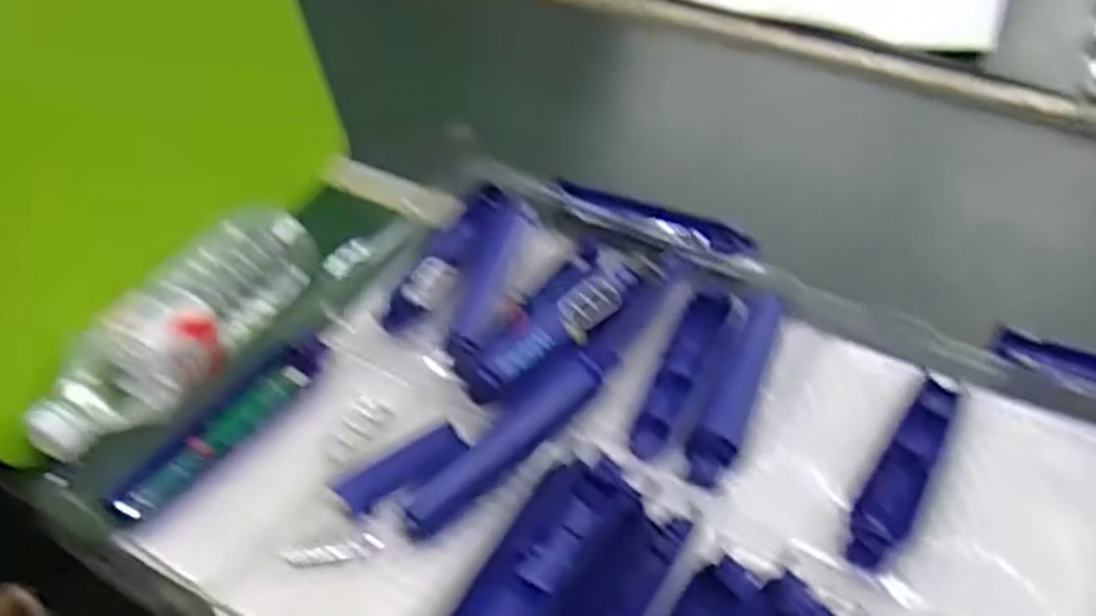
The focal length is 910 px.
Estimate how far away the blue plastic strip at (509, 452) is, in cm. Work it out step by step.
Opposite edges: (407, 531), (596, 366)
Actual size ≈ 15.3 cm
Apparent size = √((596 - 407)² + (531 - 366)²) = 251 px
Depth = focal length × actual size / apparent size = 910 × 15.3 / 251 = 55.5 cm
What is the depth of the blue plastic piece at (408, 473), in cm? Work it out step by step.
Opposite edges: (342, 501), (461, 438)
Actual size ≈ 8.2 cm
Apparent size = √((461 - 342)² + (501 - 438)²) = 135 px
Depth = focal length × actual size / apparent size = 910 × 8.2 / 135 = 55.3 cm
